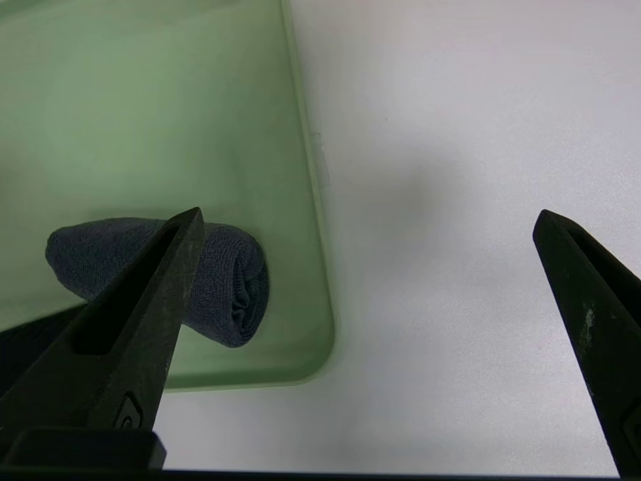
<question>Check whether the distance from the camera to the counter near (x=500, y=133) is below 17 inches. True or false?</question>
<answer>True.</answer>
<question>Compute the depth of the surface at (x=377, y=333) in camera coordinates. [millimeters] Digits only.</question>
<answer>247</answer>
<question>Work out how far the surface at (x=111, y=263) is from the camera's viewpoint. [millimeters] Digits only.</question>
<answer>234</answer>
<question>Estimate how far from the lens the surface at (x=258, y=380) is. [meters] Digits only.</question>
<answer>0.269</answer>
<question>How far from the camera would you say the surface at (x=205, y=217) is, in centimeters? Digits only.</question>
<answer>27.2</answer>
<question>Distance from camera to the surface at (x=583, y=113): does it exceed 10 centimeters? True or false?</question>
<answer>True.</answer>
